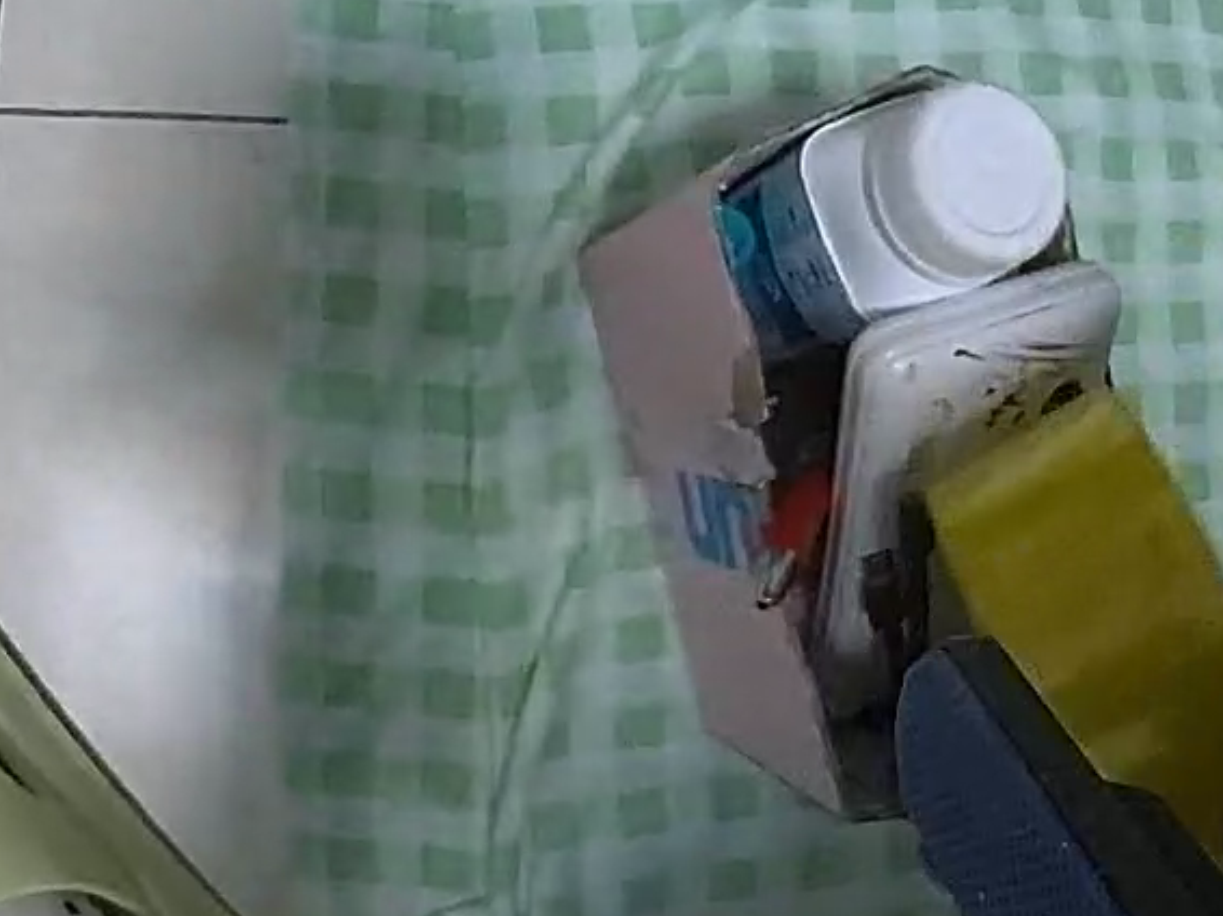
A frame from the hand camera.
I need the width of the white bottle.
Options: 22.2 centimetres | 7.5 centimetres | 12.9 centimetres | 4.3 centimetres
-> 4.3 centimetres
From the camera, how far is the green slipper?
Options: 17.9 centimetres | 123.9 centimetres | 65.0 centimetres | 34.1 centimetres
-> 34.1 centimetres
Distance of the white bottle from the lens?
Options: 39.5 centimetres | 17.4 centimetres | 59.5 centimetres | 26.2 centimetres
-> 26.2 centimetres
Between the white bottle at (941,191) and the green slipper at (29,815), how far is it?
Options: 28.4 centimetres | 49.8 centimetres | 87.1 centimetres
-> 28.4 centimetres
